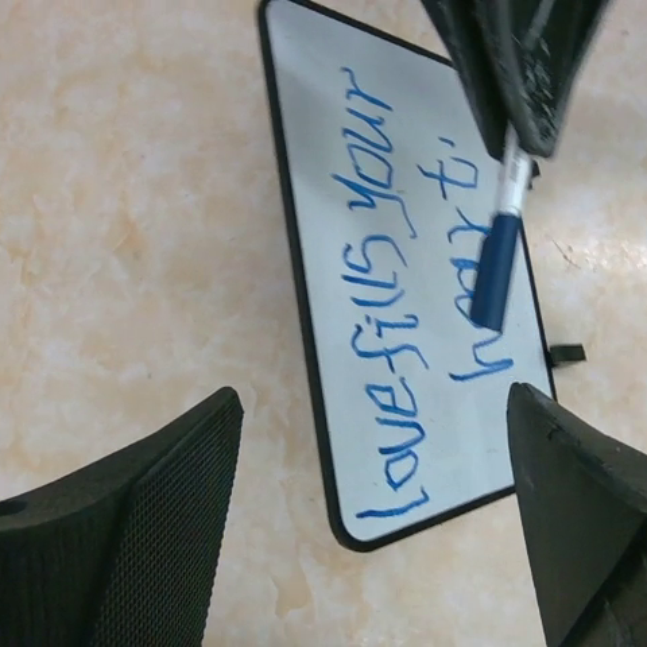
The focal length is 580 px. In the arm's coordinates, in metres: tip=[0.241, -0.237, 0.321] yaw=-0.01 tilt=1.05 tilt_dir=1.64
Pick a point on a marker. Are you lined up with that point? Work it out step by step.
Marker: at (498, 248)
Spot straight below the gripper: (413, 413)
Gap right in the picture ≈ 0.036 m
Gap up in the picture ≈ 0.054 m
Picture right, in the arm's axes = (cos(yaw), sin(yaw)) = (cos(-0.01), sin(-0.01)) = (1.000, -0.010)
Picture up, in the arm's axes = (-sin(yaw), cos(yaw)) = (0.010, 1.000)
Move = gap right × picture right + gap up × picture up = 0.036 × (1.000, -0.010) + 0.054 × (0.010, 1.000) = (0.037, 0.054) m
Goal = tip + move = (0.241, -0.237) + (0.037, 0.054) = (0.278, -0.183) m
Distance to move = √(0.037² + 0.054²) = 0.065 m
Lined up (within 0.02 m)? 0.065 ≥ 0.02, so no
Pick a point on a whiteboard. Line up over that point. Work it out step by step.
Whiteboard: at (387, 167)
Spot straight below the gripper: (413, 413)
Gap right in the picture ≈ -0.014 m
Gap up in the picture ≈ 0.144 m
Picture right, in the arm's axes = (cos(yaw), sin(yaw)) = (cos(-0.01), sin(-0.01)) = (1.000, -0.010)
Picture up, in the arm's axes = (-sin(yaw), cos(yaw)) = (0.010, 1.000)
Move = gap right × picture right + gap up × picture up = -0.014 × (1.000, -0.010) + 0.144 × (0.010, 1.000) = (-0.013, 0.144) m
Goal = tip + move = (0.241, -0.237) + (-0.013, 0.144) = (0.228, -0.093) m
Distance to move = √((-0.013)² + 0.144²) = 0.145 m
Already lined up (within 0.02 m)? 0.145 ≥ 0.02, so no
